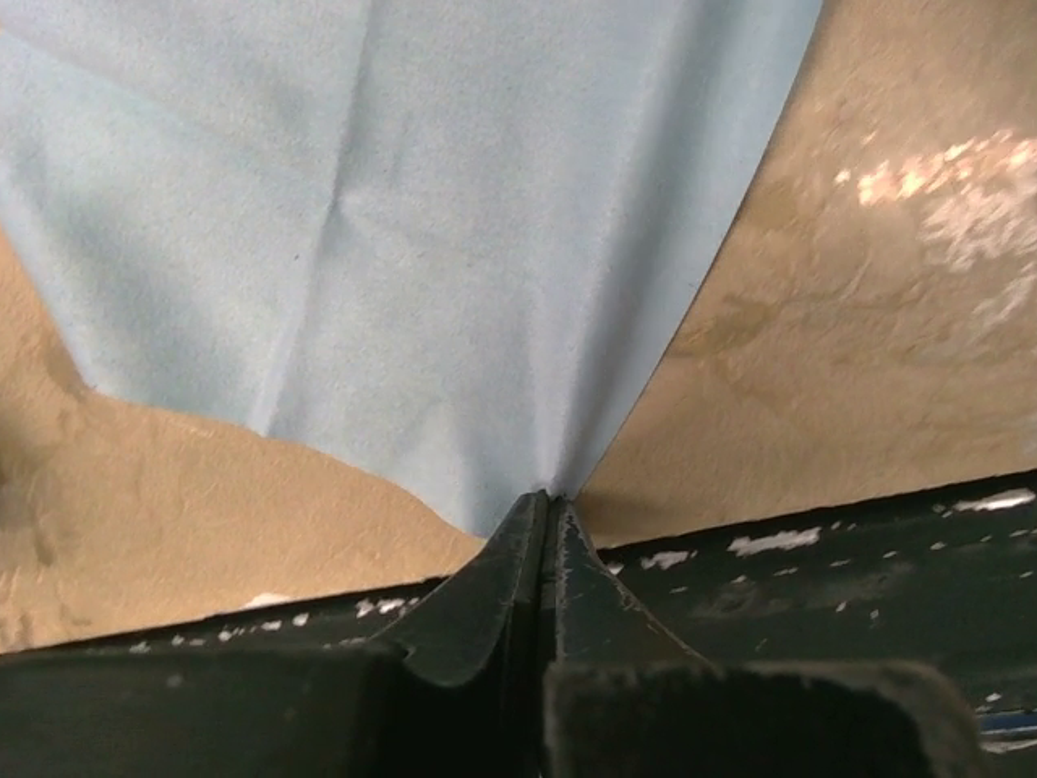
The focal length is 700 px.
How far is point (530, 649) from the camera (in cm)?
7.5
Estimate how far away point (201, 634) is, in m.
0.181
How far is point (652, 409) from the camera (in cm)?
13.7
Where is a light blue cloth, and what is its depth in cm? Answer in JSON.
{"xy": [379, 243], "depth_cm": 12.7}
